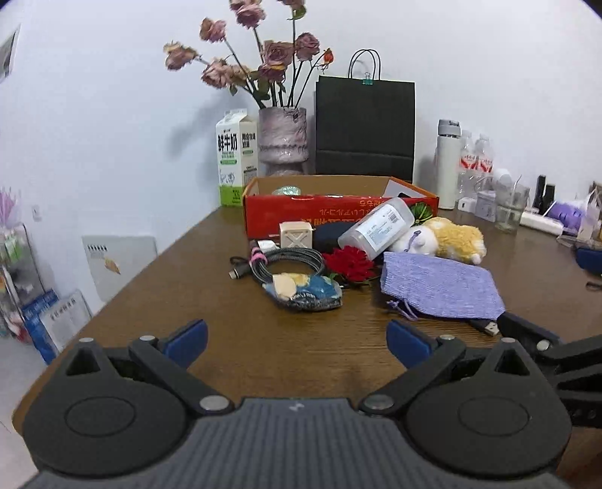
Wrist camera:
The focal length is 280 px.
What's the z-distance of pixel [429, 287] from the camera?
10.4 in from the camera.
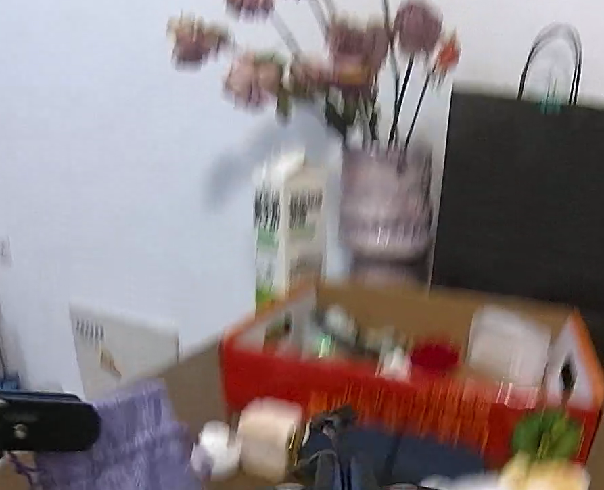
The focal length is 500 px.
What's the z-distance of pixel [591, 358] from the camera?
15.5 in from the camera.
